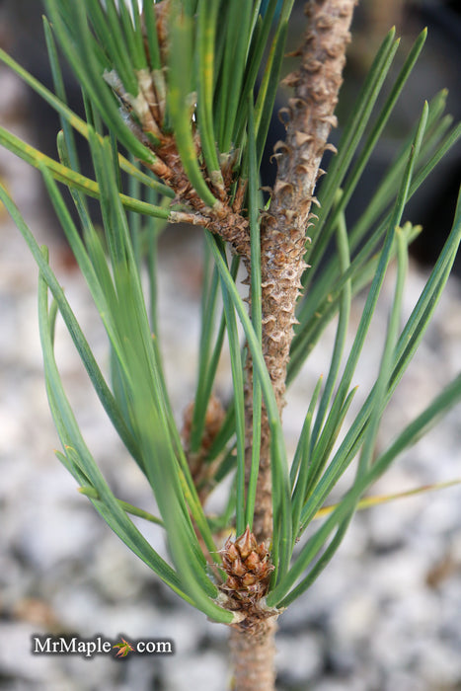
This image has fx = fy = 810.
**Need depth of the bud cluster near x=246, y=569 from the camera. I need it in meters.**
0.141 m

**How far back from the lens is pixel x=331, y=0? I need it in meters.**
0.123 m

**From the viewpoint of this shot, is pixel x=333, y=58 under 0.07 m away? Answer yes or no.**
no

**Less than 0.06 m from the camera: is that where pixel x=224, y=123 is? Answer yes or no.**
no

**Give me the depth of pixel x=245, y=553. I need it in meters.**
0.141 m

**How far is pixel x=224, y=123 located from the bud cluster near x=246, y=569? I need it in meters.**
0.075 m

